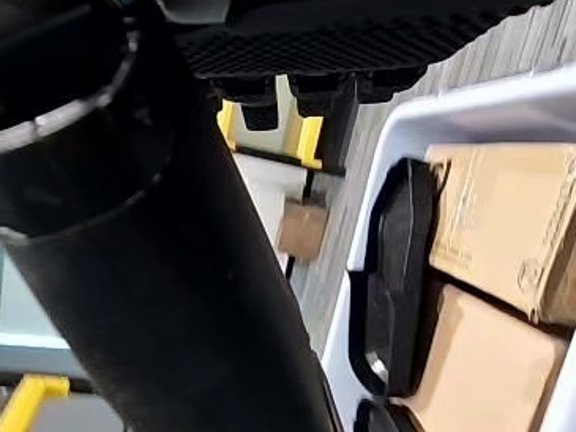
(1) how far is it the spot at (x=95, y=322) to the spot at (x=441, y=38)
Give it in mm. Roughly is fine.
Solution: 57 millimetres
(2) How far from the camera would you say the spot at (x=428, y=14) is in mm? Roughly is fine.
Solution: 58 millimetres
(3) Between the spot at (x=254, y=385) and the spot at (x=288, y=44), how far is it in mm? Roughly is fine.
Solution: 45 millimetres
(4) how far away is the spot at (x=317, y=29) from the camera in this shot
Give it in mm. Roughly is fine.
Solution: 60 millimetres
(5) How far is the spot at (x=288, y=44) from me, looking through this camera in mm? Roughly is fine.
Solution: 65 millimetres
(6) Find the distance between the spot at (x=428, y=14) and the spot at (x=317, y=29). Give it in mm. Roughly is fine.
Solution: 13 millimetres
(7) what is distance of the spot at (x=254, y=385) to the camera
Give it in mm. Roughly is fine.
Solution: 60 millimetres
(8) Camera distance of the spot at (x=95, y=322) in mm? Roughly is fine.
Solution: 52 millimetres
